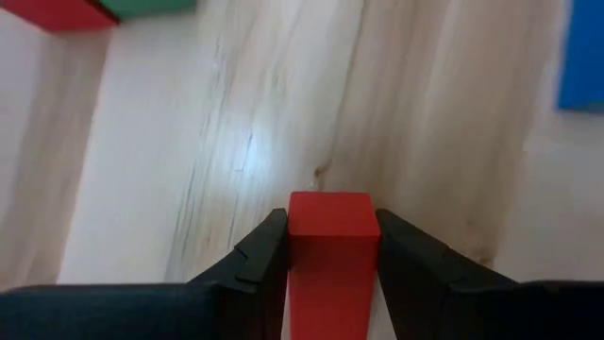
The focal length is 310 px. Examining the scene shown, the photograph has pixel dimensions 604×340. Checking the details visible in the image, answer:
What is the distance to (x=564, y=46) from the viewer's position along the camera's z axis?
0.12m

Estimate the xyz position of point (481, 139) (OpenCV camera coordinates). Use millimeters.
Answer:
(74, -14, 127)

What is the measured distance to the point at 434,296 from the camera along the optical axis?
64 millimetres

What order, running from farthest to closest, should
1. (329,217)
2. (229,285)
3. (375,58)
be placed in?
(375,58), (329,217), (229,285)

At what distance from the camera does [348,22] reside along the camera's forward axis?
12.7cm

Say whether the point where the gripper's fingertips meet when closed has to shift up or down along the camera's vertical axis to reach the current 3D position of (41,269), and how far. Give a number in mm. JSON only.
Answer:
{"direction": "down", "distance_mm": 22}

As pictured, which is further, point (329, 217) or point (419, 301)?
point (329, 217)

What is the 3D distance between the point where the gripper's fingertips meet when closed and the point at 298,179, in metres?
0.03

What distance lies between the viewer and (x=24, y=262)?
0.13 meters

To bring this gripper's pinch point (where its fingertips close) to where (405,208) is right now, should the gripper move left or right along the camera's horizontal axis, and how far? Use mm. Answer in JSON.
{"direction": "right", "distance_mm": 32}

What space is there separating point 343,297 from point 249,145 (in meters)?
0.07

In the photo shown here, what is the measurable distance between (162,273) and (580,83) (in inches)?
7.14

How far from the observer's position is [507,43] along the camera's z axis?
0.417 ft

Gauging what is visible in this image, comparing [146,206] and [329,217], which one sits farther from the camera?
[146,206]

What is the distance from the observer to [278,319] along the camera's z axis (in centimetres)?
8.3

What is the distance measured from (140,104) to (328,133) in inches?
3.15

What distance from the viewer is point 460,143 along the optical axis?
127 mm

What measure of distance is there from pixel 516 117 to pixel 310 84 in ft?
0.29

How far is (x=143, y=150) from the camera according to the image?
0.13 meters

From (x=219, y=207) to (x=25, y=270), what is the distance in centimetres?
8.7

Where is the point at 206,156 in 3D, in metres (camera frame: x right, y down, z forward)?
(-0.041, -0.007, 0.128)

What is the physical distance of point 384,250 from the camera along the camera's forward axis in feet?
0.30

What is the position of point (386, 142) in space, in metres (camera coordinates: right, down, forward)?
(0.034, -0.013, 0.128)

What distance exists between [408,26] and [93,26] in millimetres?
129

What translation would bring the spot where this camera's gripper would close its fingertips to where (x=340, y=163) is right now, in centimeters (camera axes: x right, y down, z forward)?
(0.5, -2.3, 1.8)

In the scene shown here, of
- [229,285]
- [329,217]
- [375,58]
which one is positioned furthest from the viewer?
[375,58]

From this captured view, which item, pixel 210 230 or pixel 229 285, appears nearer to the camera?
pixel 229 285
